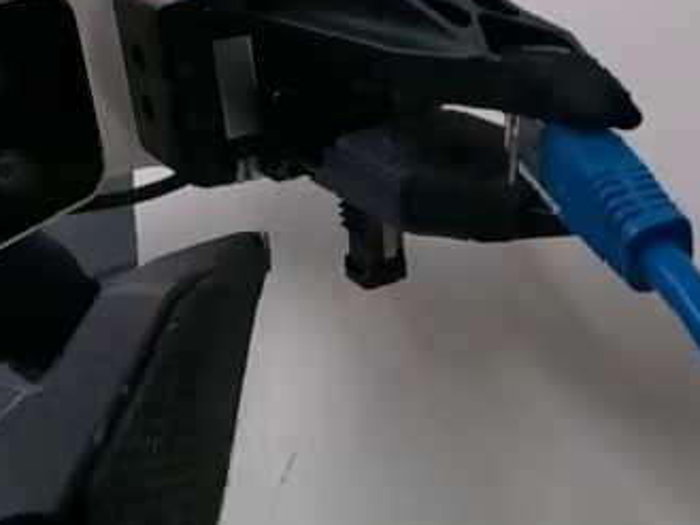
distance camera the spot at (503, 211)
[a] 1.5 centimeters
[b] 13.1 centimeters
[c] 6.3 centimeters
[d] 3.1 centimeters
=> [b]
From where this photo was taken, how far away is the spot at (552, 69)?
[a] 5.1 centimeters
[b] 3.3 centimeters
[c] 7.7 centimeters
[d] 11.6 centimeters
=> [d]
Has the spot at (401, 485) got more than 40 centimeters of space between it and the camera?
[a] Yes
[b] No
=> [b]
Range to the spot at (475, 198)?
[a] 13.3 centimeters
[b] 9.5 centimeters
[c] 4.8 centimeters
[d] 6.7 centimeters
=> [a]
